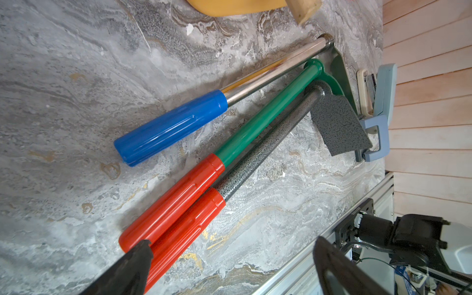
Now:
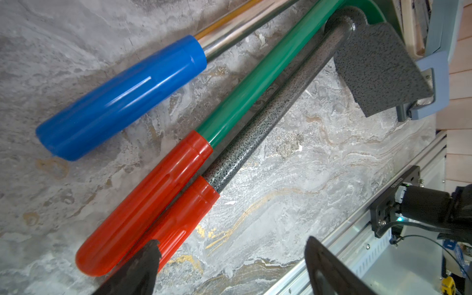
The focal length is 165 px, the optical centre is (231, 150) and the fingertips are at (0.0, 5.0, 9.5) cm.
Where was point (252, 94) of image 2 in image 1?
[254, 131]
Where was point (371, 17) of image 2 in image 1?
[335, 90]
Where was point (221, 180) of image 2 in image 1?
[229, 192]
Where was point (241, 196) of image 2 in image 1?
[238, 208]
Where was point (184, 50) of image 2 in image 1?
[215, 99]
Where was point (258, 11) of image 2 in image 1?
[263, 77]
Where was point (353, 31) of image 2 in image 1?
[323, 96]
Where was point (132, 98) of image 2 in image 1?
[180, 127]
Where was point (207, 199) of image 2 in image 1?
[217, 206]
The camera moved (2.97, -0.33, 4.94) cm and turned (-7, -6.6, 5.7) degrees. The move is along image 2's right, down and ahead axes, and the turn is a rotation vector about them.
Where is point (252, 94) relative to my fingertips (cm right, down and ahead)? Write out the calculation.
Same point in image 1: (254, 131)
Lens distortion: small
Without the rotation = (254, 131) rotated by (7, 6.6, -5.7) degrees = (271, 106)
Parallax in x = 271 - 252 = 19 px
Pixels from centre = 271 - 231 = 40 px
Depth = (focal length * move right - pixels from centre * move ahead) / parallax = (165 * 2.97 - 40 * 4.94) / 19 = (490.05 - 197.6) / 19 = 292.45 / 19 = 15.4 cm
Right of the camera ≈ 1.9 cm
Down from the camera ≈ -4.9 cm
From the fingertips = (right, down, depth) - fingertips = (1.9, -4.9, 15.4) - (0.0, 5.0, 9.5) = (1.9, -9.9, 5.9) cm
If I closed now, would that point be between the fingertips? no
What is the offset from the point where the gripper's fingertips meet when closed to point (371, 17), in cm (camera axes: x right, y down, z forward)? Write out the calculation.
Same point in image 1: (335, 90)
Lens distortion: small, but non-square pixels can throw off triangulation
Depth ≈ 17.7 cm
Right of the camera ≈ 15.1 cm
Down from the camera ≈ -13.4 cm
From the fingertips = (right, down, depth) - fingertips = (15.1, -13.4, 17.7) - (0.0, 5.0, 9.5) = (15.1, -18.4, 8.2) cm
If I closed now, would that point be between the fingertips? no
